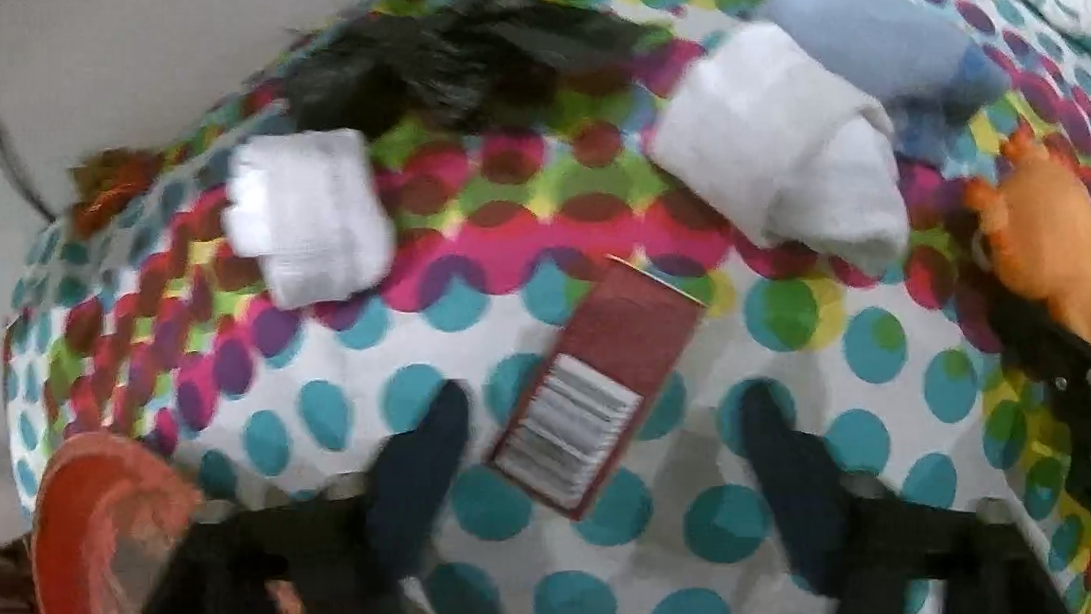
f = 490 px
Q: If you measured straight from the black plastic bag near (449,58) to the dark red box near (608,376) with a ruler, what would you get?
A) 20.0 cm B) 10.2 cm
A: B
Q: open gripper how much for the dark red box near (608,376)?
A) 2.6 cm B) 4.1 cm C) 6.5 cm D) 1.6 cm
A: A
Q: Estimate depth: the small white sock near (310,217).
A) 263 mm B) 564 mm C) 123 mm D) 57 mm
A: C
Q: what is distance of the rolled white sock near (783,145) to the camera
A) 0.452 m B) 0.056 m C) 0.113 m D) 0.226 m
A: C
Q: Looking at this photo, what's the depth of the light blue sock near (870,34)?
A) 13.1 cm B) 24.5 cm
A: A
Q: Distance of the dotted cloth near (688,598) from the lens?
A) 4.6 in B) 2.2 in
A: A
